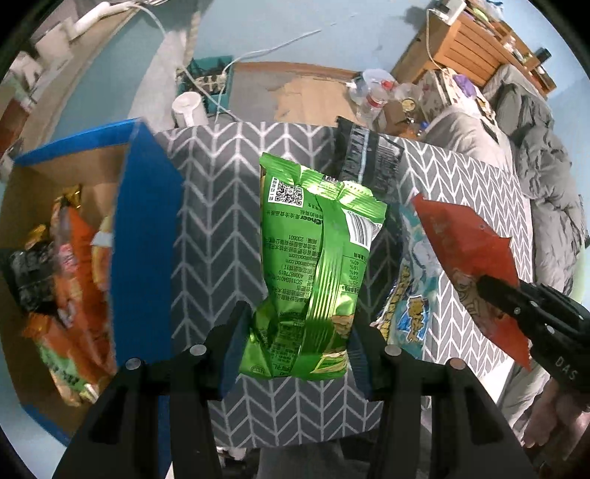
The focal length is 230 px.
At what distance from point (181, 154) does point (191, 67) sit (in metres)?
1.111

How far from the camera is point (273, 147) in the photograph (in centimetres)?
24.6

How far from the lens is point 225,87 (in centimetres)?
92.8

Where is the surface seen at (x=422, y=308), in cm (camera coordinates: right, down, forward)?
(14.5, 7.7, 22.1)

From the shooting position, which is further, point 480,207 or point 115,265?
point 480,207

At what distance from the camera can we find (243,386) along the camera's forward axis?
0.202 m

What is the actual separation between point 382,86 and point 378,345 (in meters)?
1.136

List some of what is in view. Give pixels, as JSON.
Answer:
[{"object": "grey quilt", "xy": [537, 164]}, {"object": "wooden shelf", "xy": [470, 49]}]

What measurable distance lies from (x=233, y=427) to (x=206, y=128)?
357 millimetres

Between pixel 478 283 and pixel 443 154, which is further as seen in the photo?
pixel 443 154

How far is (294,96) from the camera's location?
108.3 centimetres

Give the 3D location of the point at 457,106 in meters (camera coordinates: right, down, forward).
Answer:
(0.723, -0.602, 0.698)

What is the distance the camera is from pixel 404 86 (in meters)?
0.866

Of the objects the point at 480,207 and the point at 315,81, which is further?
the point at 315,81

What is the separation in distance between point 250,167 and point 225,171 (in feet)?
0.091

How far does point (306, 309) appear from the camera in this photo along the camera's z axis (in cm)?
9.7

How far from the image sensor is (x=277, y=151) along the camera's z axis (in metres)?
0.245

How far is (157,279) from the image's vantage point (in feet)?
0.572
